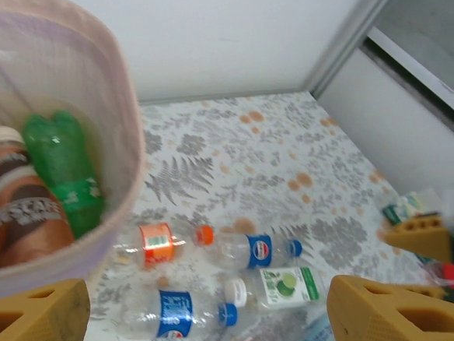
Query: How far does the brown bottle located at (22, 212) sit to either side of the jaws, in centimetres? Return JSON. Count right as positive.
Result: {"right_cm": -14.0}
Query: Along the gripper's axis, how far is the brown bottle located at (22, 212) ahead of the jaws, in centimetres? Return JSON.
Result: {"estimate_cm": 12.7}
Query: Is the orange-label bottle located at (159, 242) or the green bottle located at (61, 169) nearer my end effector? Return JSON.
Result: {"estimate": "green bottle"}
